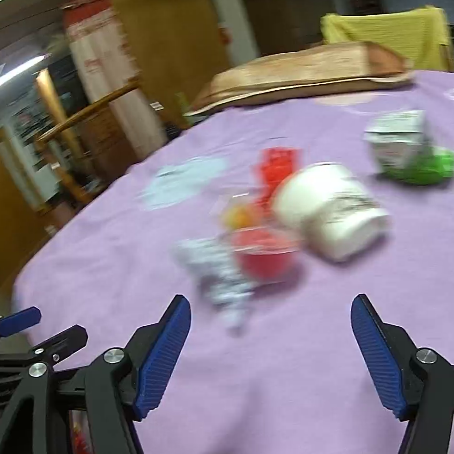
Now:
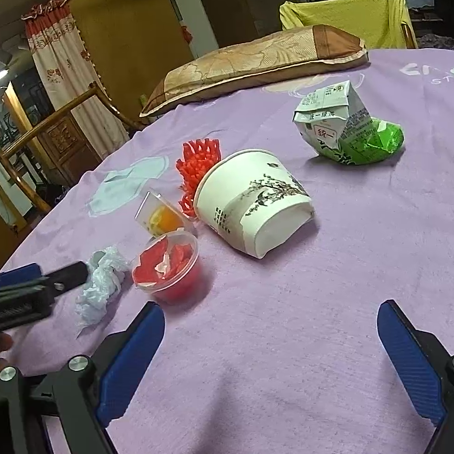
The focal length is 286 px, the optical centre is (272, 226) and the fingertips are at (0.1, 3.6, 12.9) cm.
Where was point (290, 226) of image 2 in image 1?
[363, 235]
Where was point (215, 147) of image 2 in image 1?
[292, 157]
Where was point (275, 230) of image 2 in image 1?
[352, 237]
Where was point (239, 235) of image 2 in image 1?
[320, 240]
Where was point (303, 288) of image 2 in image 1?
[375, 290]
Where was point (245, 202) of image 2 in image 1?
[325, 211]
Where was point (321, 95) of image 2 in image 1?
[391, 119]
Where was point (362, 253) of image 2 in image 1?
[424, 262]
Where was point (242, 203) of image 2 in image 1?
[323, 212]
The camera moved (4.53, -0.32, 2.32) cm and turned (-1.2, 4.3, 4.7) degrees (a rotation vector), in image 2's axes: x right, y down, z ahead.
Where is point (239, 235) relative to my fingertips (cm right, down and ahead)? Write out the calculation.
Same point in image 1: (320, 240)
Lens distortion: small
Corrected for the turn = (320, 240) rotated by (1.2, -4.3, -4.7) degrees = (299, 231)
Shift in x = 299 - 239 = 60 px
Pixels from centre = 299 - 272 = 27 px
Depth = (focal length × move right - pixels from centre × move ahead) / shift = (286 × 4.53 - 27 × 2.32) / 60 = (1295.58 - 62.64) / 60 = 1232.94 / 60 = 20.5 cm
Right of the camera = (x - centre x) × depth / focal length = (239 - 272) × 20.5 / 286 = -2.4 cm
Down from the camera = (y - centre y) × depth / focal length = (235 - 226) × 20.5 / 286 = 0.6 cm
From the fingertips = (right, down, depth) - fingertips = (-2.4, 0.6, 20.5) - (0.1, 3.6, 12.9) = (-2.5, -3.0, 7.6) cm
Between the fingers? no
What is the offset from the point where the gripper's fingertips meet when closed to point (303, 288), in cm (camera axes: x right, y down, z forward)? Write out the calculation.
Same point in image 1: (375, 290)
Lens distortion: too large to triangulate
Depth by eye ≈ 17.7 cm
Right of the camera = (x - centre x) × depth / focal length = (303 - 272) × 17.7 / 286 = 1.9 cm
Down from the camera = (y - centre y) × depth / focal length = (288 - 226) × 17.7 / 286 = 3.8 cm
From the fingertips = (right, down, depth) - fingertips = (1.9, 3.8, 17.7) - (0.1, 3.6, 12.9) = (1.8, 0.2, 4.8) cm
Between the fingers? no
